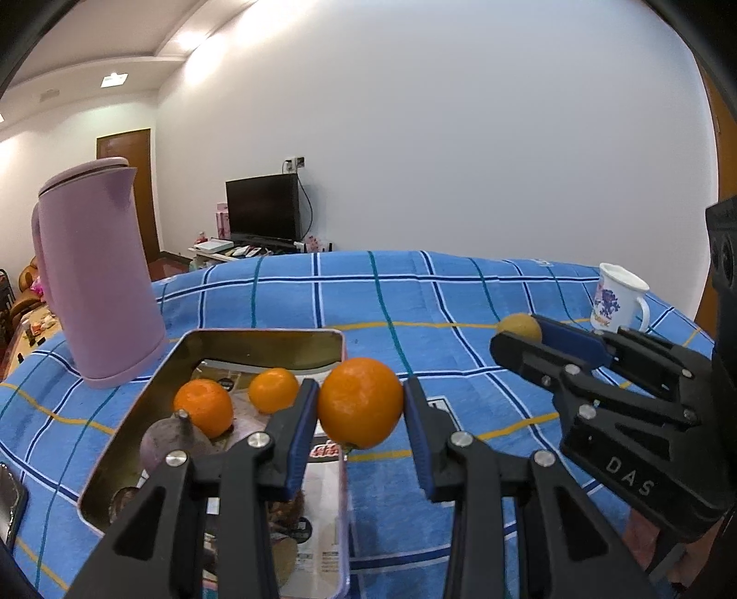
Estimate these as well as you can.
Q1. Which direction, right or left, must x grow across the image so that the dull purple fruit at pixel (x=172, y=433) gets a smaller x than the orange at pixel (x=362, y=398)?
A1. right

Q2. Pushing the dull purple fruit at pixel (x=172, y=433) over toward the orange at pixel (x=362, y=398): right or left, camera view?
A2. right

